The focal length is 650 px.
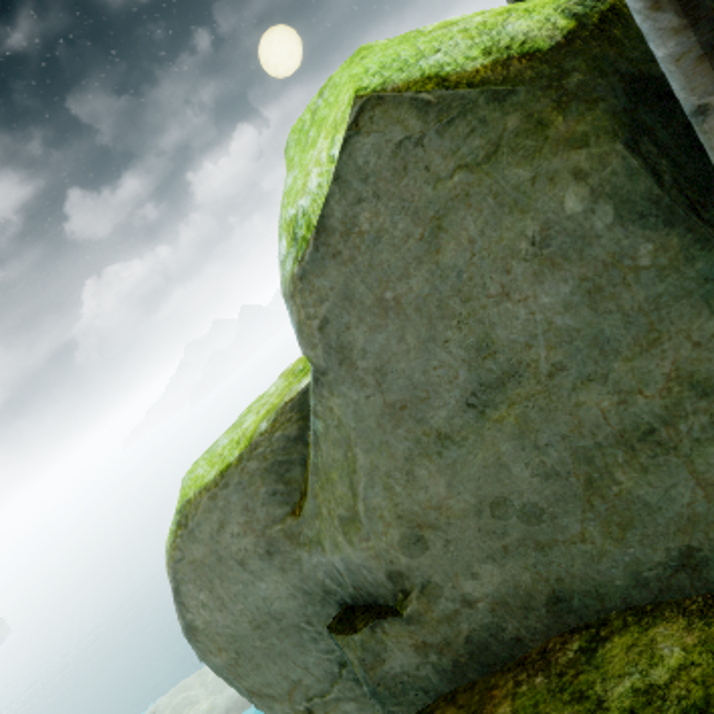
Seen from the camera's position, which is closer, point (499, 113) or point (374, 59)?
point (499, 113)

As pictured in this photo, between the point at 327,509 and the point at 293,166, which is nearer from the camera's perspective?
the point at 327,509

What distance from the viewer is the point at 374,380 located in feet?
9.36

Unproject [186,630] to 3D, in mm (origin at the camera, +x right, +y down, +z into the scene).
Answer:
(-1177, 1896, 4122)

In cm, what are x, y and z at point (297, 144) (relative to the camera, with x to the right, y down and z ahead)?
(-34, -108, 364)

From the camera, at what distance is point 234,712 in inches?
2377

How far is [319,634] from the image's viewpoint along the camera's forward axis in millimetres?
3753

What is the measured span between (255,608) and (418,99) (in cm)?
291

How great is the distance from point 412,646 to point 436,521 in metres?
0.68

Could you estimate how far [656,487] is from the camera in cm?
247

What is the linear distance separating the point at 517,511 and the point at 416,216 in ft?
4.07

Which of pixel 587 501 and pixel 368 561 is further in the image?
pixel 368 561

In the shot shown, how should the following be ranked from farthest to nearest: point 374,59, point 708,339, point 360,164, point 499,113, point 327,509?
point 327,509, point 374,59, point 360,164, point 499,113, point 708,339

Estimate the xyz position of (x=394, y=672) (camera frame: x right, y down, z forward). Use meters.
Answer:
(0.19, 1.58, 3.06)

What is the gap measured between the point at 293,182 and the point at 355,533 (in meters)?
1.75

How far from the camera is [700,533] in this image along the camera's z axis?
243cm

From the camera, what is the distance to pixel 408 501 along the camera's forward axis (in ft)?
9.43

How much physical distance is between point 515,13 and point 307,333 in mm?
1449

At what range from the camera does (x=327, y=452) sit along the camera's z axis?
3093mm

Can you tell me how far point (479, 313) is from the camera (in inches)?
103

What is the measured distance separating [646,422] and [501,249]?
2.64 ft

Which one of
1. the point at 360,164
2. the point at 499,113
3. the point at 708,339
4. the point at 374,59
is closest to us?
the point at 708,339

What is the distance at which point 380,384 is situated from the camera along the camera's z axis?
9.35 feet
